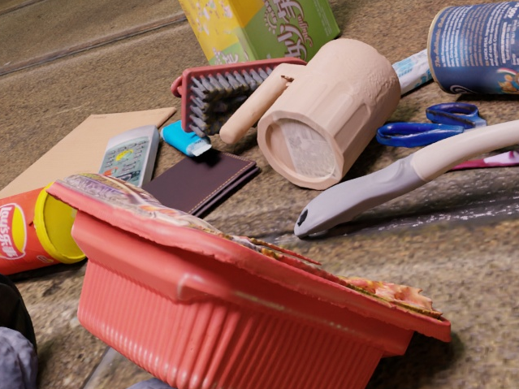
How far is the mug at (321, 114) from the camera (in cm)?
62.0
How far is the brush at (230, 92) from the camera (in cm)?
71.8
